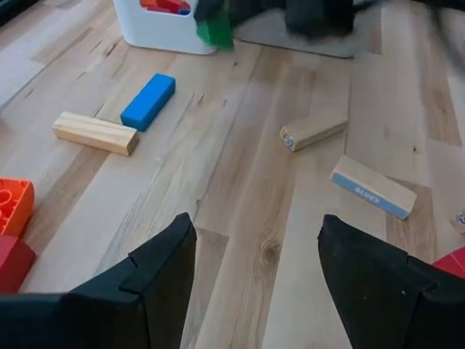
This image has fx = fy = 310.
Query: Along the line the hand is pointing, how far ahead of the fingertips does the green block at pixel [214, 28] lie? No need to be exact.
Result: 24 centimetres
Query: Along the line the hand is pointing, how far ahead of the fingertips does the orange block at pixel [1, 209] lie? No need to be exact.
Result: 11 centimetres
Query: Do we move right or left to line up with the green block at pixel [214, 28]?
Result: Left
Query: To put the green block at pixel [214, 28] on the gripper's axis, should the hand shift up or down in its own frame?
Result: Up
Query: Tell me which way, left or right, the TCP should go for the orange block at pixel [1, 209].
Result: Left
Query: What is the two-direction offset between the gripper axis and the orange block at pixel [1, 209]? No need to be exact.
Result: 18 centimetres left; 5 centimetres down
